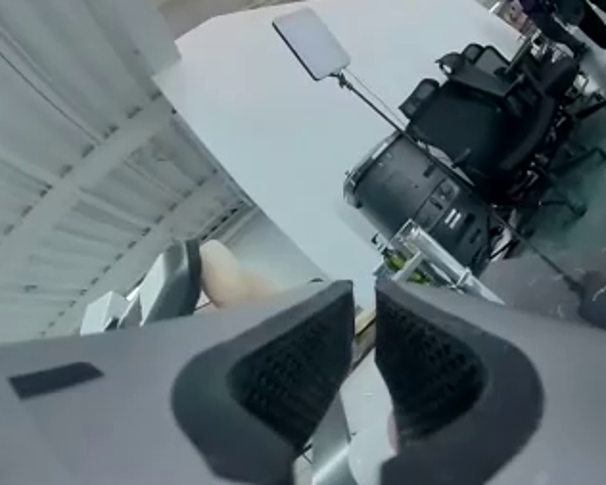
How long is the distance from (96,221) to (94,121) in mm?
1409

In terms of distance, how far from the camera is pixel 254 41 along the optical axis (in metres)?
2.449

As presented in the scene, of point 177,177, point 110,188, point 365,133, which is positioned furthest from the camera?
point 177,177

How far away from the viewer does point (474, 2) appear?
265.7 cm

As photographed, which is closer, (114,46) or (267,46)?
(114,46)

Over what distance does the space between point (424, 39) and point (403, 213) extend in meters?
2.252

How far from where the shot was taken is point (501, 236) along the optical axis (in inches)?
60.51

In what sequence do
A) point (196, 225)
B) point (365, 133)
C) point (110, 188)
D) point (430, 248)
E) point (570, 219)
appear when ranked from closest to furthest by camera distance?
point (430, 248) → point (570, 219) → point (365, 133) → point (110, 188) → point (196, 225)

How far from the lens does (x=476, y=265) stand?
1.570 metres

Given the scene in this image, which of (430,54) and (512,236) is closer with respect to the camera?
(512,236)

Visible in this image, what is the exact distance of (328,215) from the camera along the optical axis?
164.2cm

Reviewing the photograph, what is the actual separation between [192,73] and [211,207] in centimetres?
284.6

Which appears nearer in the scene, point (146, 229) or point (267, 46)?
point (267, 46)

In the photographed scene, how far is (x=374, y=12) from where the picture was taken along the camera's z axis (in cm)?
256.6

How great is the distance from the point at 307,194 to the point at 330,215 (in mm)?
178

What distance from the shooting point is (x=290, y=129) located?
2026mm

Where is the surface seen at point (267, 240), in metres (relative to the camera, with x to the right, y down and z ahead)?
(-0.538, -0.022, 4.578)

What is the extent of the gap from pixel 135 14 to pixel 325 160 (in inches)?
59.34

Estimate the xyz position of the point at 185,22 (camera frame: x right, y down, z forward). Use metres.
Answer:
(-2.622, -4.148, 4.616)

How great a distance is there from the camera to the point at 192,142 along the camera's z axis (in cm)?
309.6

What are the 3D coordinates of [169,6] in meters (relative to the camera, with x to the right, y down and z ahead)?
(-2.798, -4.139, 4.156)

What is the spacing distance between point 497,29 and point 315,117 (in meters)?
2.997

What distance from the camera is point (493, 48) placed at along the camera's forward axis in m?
1.957
